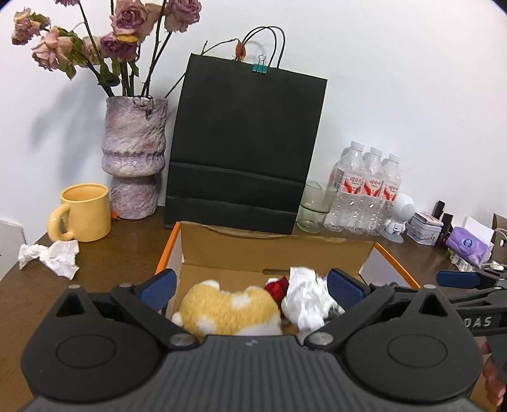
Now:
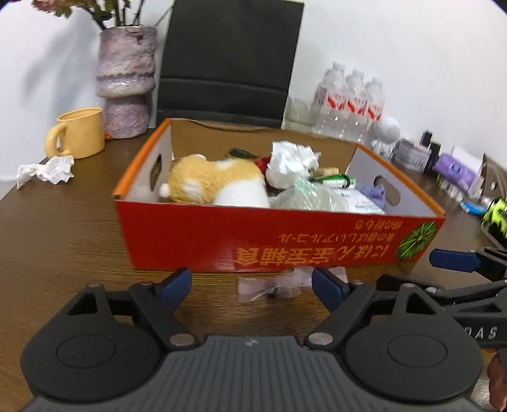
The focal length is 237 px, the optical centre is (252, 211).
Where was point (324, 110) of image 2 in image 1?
[340, 195]
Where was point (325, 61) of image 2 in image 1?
[342, 138]
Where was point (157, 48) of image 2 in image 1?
[168, 121]
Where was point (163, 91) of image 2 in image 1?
[173, 176]
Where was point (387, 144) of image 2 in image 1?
[400, 223]
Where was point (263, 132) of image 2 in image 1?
[278, 240]
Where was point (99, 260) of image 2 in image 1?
hidden
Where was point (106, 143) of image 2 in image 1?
[113, 224]
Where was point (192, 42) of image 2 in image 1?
[205, 124]
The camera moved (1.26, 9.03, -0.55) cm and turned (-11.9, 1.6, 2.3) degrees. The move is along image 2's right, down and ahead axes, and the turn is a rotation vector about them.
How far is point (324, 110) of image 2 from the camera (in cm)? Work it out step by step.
Same point in image 1: (340, 195)
Lens distortion: too large to triangulate
Depth by eye ~ 52.2 cm
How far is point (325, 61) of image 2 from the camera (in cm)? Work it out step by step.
Same point in image 1: (342, 138)
Lens distortion: too large to triangulate
Depth by eye ~ 49.4 cm
